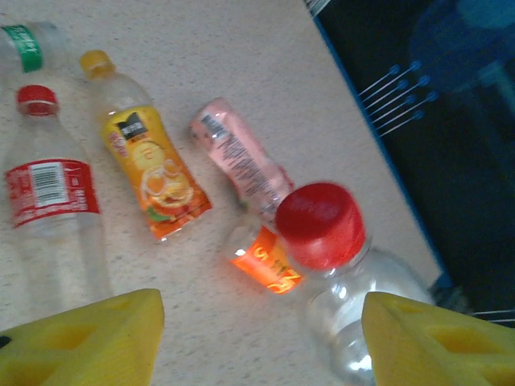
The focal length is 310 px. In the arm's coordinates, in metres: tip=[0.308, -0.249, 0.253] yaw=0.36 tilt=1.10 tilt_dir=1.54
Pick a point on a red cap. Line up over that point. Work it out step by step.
Red cap: pixel (36, 100)
Spot straight below the gripper: (92, 339)
Gap right in the picture ≈ -0.099 m
Gap up in the picture ≈ 0.183 m
Picture right, in the arm's axes = (cos(yaw), sin(yaw)) = (cos(0.36), sin(0.36)) = (0.936, 0.352)
Picture up, in the arm's axes = (-sin(yaw), cos(yaw)) = (-0.352, 0.936)
Move = gap right · picture right + gap up · picture up = -0.099 · (0.936, 0.352) + 0.183 · (-0.352, 0.936) = (-0.157, 0.136) m
New position = tip + move = (0.308, -0.249) + (-0.157, 0.136) = (0.151, -0.113) m
Distance to move = √((-0.157)² + 0.136²) = 0.208 m
Lined up before moving (within 0.02 m)? 0.208 ≥ 0.02, so no
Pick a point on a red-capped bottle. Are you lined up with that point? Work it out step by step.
Red-capped bottle: pixel (58, 228)
Spot straight below the gripper: (92, 339)
Gap right in the picture ≈ -0.052 m
Gap up in the picture ≈ 0.069 m
Picture right, in the arm's axes = (cos(yaw), sin(yaw)) = (cos(0.36), sin(0.36)) = (0.936, 0.352)
Picture up, in the arm's axes = (-sin(yaw), cos(yaw)) = (-0.352, 0.936)
Move = gap right · picture right + gap up · picture up = -0.052 · (0.936, 0.352) + 0.069 · (-0.352, 0.936) = (-0.073, 0.046) m
New position = tip + move = (0.308, -0.249) + (-0.073, 0.046) = (0.235, -0.203) m
Distance to move = √((-0.073)² + 0.046²) = 0.086 m
Lined up (within 0.02 m)? 0.086 ≥ 0.02, so no
